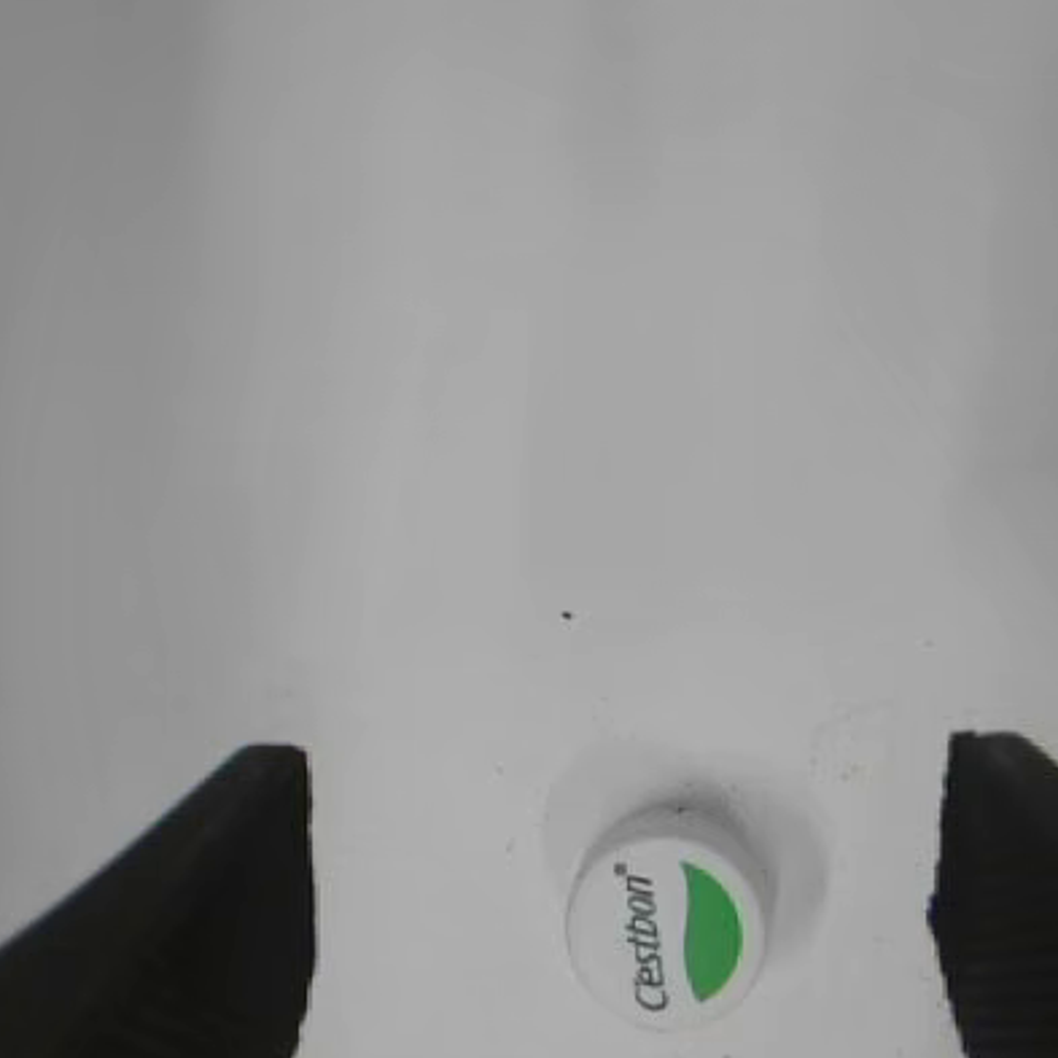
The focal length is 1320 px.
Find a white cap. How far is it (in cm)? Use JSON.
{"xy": [668, 922], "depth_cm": 19.9}
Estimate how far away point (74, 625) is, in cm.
21.6
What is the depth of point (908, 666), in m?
0.199
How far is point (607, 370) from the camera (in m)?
0.200
